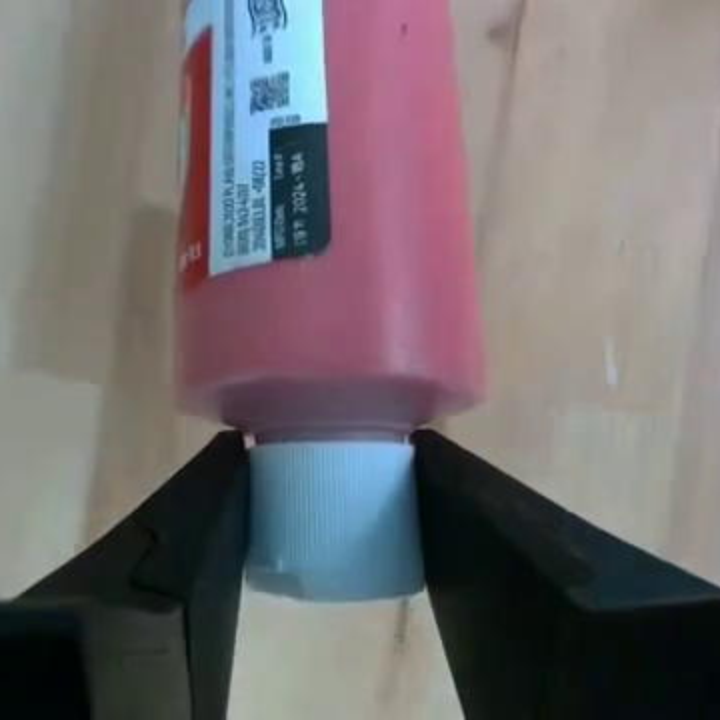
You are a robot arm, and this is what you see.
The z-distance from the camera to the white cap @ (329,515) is 9 centimeters.
